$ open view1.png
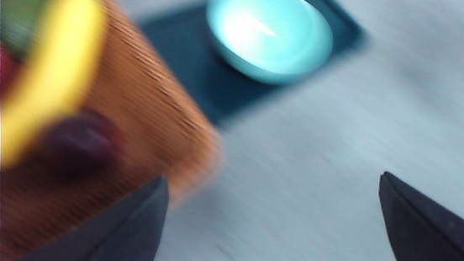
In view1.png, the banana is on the left.
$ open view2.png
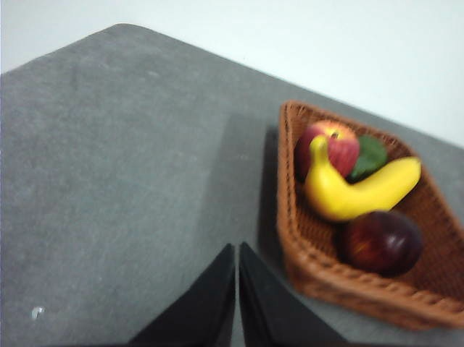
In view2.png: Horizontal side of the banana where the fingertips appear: left
